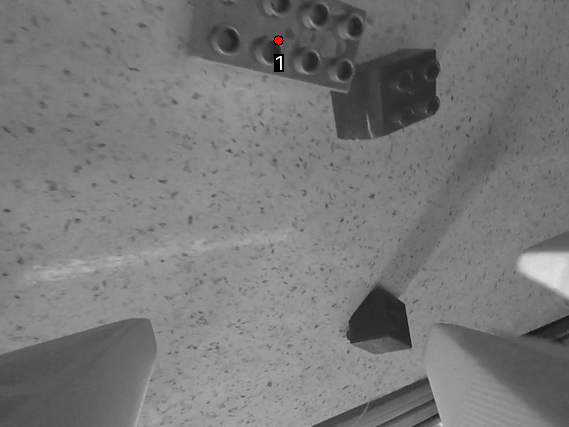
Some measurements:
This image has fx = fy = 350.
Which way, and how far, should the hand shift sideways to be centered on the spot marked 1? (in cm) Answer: Left: 0.5 centimeters
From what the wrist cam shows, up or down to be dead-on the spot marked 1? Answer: Up
